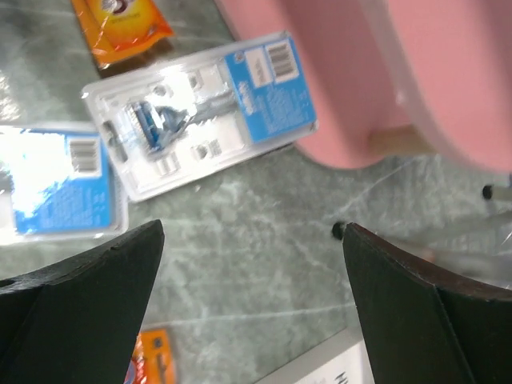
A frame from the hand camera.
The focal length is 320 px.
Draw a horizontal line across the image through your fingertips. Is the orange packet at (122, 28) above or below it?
above
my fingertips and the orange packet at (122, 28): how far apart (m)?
0.217
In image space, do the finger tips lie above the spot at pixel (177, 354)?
yes
